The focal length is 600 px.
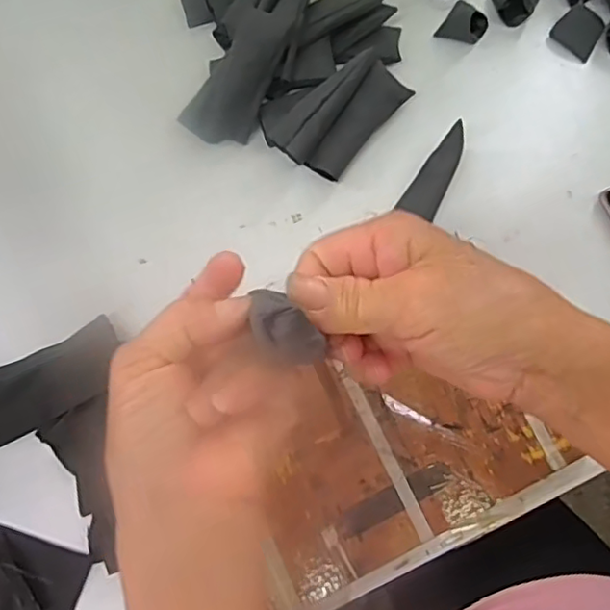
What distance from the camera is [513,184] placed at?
1.617 feet

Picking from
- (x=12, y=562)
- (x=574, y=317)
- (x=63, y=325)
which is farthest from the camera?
(x=63, y=325)

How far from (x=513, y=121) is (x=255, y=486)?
0.41 m

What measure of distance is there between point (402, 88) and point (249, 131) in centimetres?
13.5

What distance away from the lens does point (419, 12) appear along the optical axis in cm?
54.4

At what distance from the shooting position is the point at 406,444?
417 millimetres

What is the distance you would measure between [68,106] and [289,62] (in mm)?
201

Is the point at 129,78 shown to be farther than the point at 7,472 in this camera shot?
Yes

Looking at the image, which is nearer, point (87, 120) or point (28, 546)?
point (28, 546)

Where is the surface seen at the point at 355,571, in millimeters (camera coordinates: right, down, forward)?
(35, 177, 395)

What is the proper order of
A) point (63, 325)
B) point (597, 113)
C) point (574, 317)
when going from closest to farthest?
point (574, 317) < point (63, 325) < point (597, 113)

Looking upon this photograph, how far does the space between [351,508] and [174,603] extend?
8.15 inches

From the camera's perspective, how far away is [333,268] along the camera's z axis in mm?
244

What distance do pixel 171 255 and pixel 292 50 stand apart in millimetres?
197

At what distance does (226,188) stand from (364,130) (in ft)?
0.41

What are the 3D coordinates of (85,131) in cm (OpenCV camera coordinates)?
(-18.8, -15.1, 52.7)

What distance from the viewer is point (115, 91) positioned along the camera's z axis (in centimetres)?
53.7

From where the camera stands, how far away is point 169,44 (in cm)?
54.4

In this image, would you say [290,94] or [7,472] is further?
[290,94]

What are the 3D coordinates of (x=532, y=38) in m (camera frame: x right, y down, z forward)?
(0.209, -0.245, 0.530)

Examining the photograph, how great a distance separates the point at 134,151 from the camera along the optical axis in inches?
20.44

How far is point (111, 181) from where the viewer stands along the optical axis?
0.51 metres

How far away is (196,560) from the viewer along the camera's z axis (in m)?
0.22
